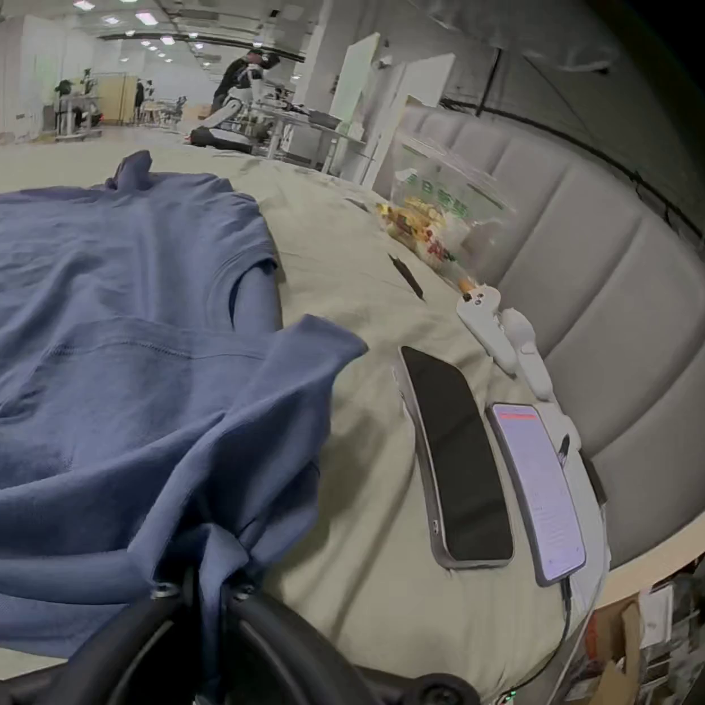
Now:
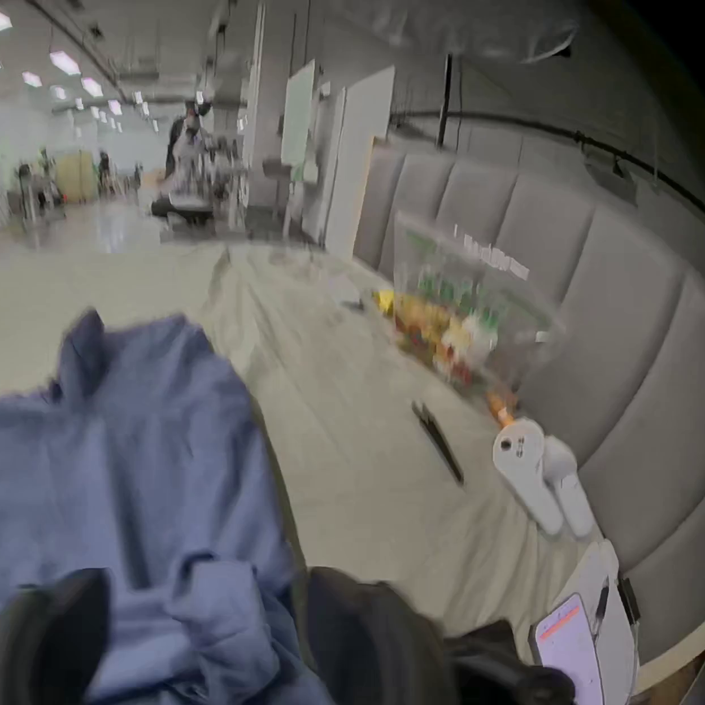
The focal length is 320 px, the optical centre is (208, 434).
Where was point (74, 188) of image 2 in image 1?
[113, 110]
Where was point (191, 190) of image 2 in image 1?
[233, 127]
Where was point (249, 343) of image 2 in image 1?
[264, 195]
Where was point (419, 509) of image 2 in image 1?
[381, 289]
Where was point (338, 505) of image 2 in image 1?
[315, 263]
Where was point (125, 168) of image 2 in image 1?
[168, 98]
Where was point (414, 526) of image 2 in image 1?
[376, 293]
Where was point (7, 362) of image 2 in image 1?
[68, 179]
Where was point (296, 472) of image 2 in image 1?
[286, 243]
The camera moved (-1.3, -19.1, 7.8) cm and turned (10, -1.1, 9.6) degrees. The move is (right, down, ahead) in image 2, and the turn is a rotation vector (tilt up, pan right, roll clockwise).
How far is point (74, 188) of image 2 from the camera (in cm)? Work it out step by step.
Match in image 1: (113, 110)
Lens distortion: too large to triangulate
Estimated depth: about 471.6 cm
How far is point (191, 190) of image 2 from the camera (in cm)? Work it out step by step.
Match in image 1: (233, 127)
Lens distortion: too large to triangulate
Estimated depth: about 317.5 cm
